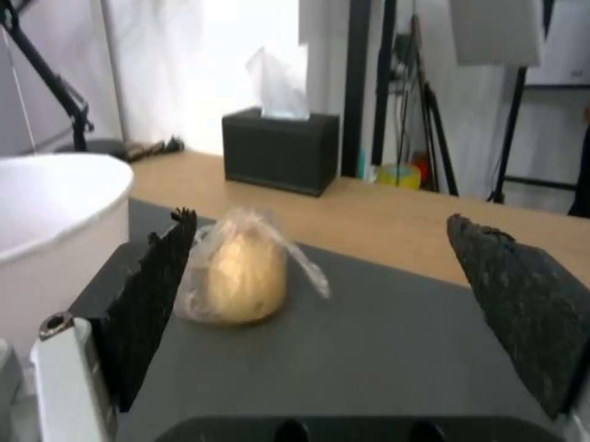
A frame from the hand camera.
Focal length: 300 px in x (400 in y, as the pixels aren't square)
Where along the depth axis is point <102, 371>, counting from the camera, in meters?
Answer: approx. 0.072 m
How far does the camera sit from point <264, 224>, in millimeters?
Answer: approx. 307 mm
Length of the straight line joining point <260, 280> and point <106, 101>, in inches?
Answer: approx. 30.5 in
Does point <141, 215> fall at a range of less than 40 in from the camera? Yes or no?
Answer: yes
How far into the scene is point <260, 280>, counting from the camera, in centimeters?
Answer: approx. 27.8 cm
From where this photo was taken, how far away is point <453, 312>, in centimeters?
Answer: approx. 31.1 cm
